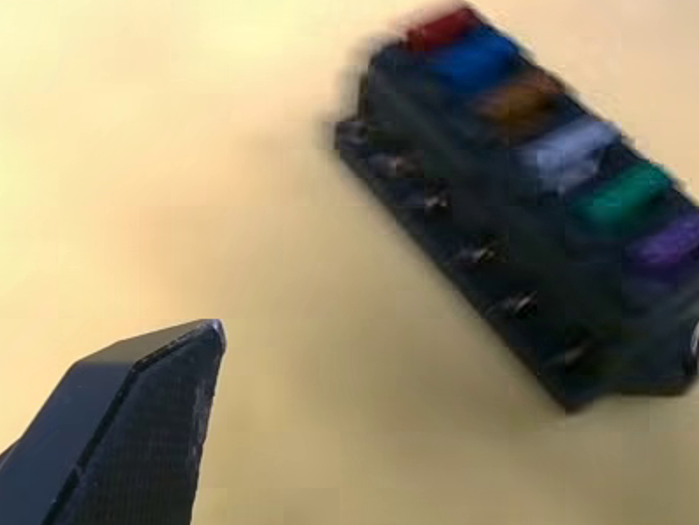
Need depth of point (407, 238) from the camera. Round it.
17 centimetres.

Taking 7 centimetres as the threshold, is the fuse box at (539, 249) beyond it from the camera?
Yes.

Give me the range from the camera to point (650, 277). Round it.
13 centimetres.

